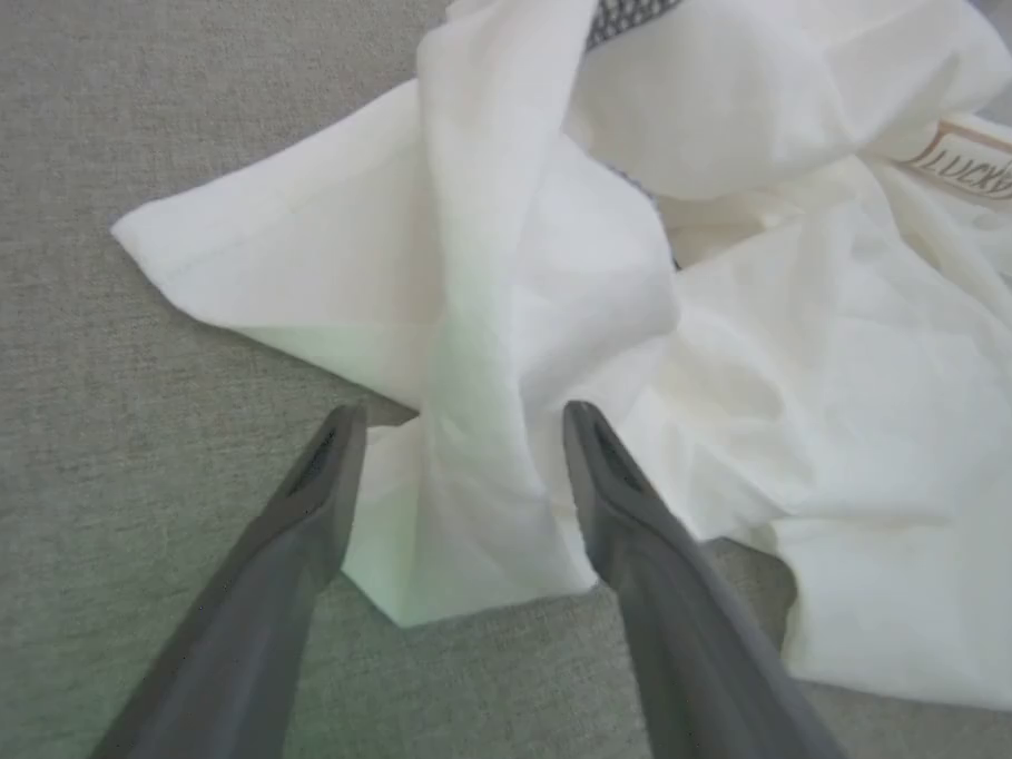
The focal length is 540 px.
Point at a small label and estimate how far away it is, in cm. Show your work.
Pixel: (982, 165)
Endpoints: (962, 190), (981, 134)
Size in the image = √((981 − 962)² + (190 − 134)²) = 59 px
True size ≈ 1.6 cm
Depth = focal length × true size ÷ size in the image = 540 × 1.6 ÷ 59 = 14.6 cm
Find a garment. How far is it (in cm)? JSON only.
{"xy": [858, 380], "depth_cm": 14.0}
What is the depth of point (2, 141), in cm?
12.0
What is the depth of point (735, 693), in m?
0.056
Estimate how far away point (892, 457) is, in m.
0.138
